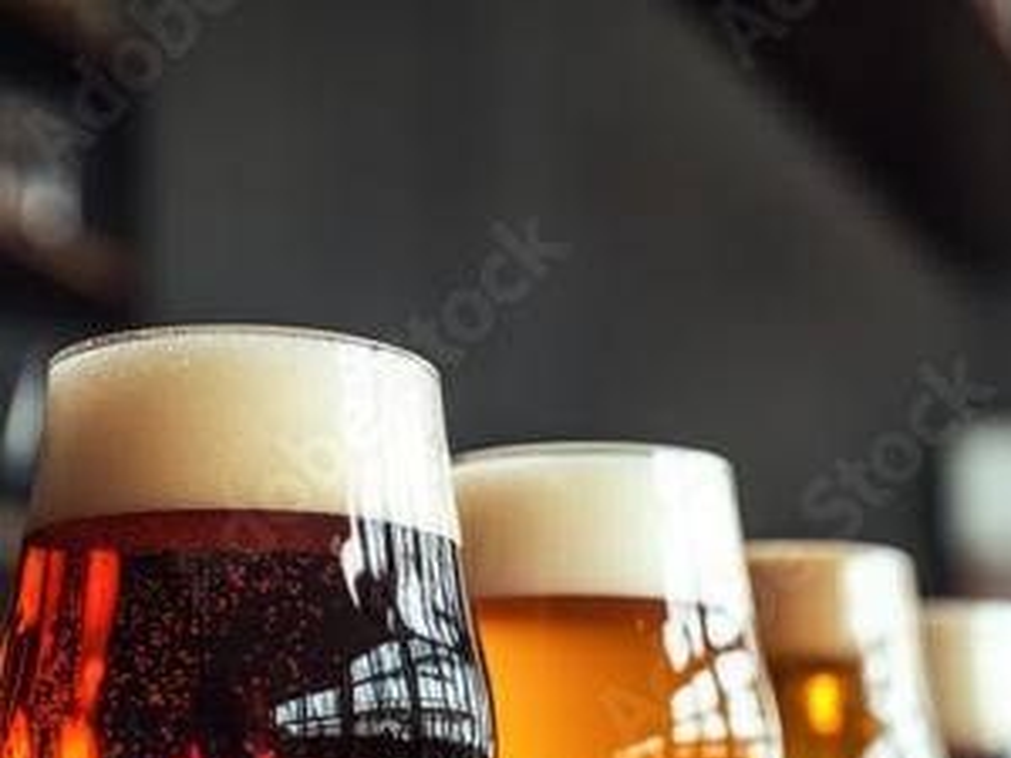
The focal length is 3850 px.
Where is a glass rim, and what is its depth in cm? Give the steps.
Position in the image: (234, 331)
Edge pixels: (62, 345), (436, 368)
Apparent size = sqrt((436 - 62)**2 + (368 - 345)**2) = 375 px
Physical size ~ 6.1 cm
Distance from the camera = focal length * physical size / apparent size = 3850 * 6.1 / 375 = 62.6 cm
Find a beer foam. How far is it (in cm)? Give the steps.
Position in the image: (244, 426)
Edge pixels: (48, 422), (443, 432)
Apparent size = sqrt((443 - 48)**2 + (432 - 422)**2) = 395 px
Physical size ~ 6.4 cm
Distance from the camera = focal length * physical size / apparent size = 3850 * 6.4 / 395 = 62.4 cm
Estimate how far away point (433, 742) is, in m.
0.62
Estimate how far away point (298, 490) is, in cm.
61.7
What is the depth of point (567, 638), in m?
0.71
